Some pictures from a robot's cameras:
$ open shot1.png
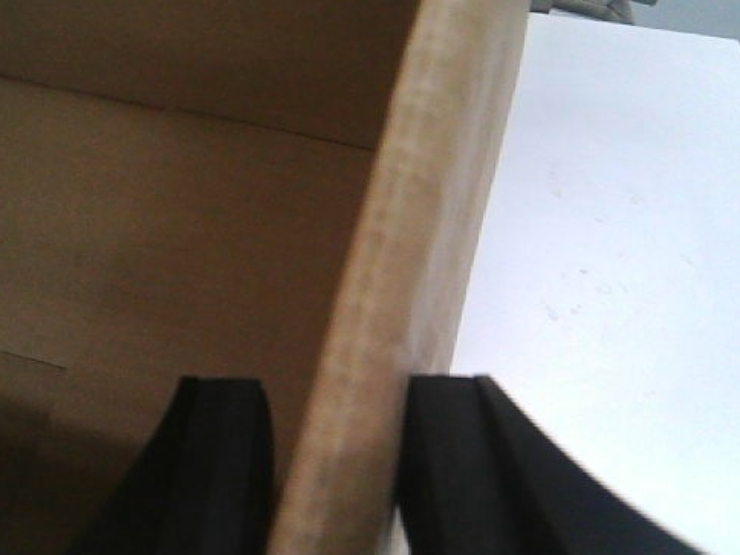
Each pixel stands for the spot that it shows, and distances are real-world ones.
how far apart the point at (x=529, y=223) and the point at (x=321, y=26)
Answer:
307mm
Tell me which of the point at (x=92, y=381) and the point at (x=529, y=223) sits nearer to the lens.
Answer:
the point at (x=92, y=381)
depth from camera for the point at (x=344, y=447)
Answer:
85mm
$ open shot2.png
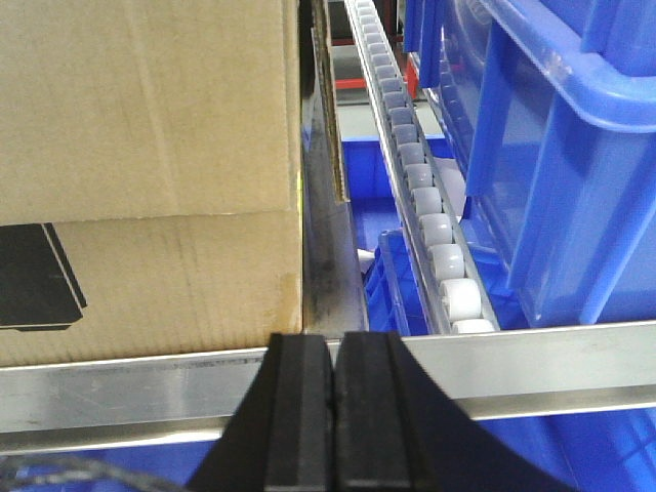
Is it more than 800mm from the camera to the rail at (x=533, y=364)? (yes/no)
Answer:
no
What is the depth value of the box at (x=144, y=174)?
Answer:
203mm
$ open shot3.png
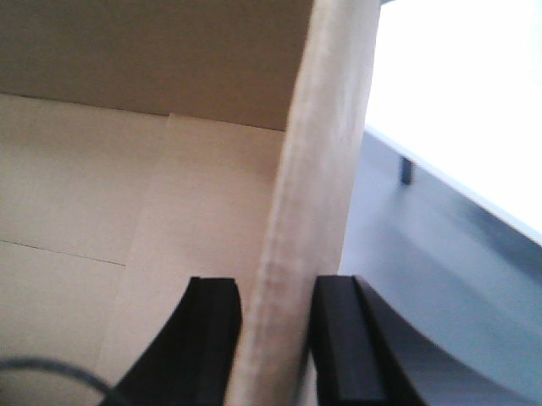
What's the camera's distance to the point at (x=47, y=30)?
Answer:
240mm
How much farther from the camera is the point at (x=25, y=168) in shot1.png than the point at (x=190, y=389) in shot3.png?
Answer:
280mm
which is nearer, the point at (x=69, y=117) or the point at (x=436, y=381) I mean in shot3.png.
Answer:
the point at (x=436, y=381)
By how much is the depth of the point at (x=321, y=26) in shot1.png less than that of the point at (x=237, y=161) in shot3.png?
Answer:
93mm
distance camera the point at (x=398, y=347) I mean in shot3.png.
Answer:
76mm
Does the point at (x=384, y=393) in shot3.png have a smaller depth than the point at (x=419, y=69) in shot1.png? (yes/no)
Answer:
yes
